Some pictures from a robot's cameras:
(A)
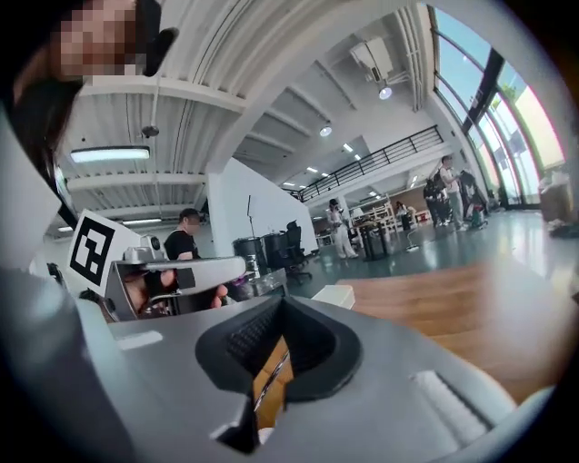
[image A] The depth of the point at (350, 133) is 537 cm.
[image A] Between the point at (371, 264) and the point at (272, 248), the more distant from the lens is the point at (272, 248).
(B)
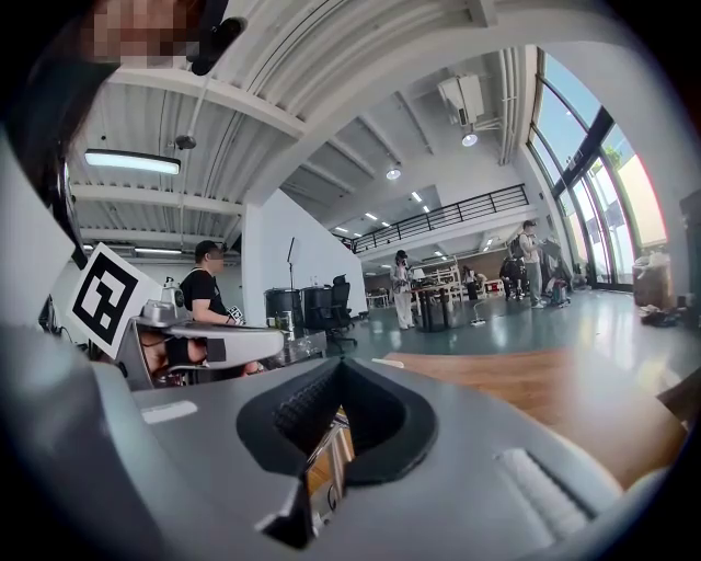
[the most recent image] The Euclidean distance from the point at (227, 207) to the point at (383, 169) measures 666 cm.
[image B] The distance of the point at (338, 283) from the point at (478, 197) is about 577 cm.
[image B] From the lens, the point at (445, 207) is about 541 cm away.
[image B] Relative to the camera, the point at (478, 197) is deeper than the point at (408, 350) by 254 cm.
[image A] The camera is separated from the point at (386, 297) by 51 cm.
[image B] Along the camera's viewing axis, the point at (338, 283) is 280 cm out.
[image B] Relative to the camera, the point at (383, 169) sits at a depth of 658 cm.
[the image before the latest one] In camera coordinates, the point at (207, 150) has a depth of 195 cm.
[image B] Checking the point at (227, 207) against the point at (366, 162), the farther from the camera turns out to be the point at (366, 162).
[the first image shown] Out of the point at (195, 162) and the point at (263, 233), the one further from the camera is the point at (263, 233).
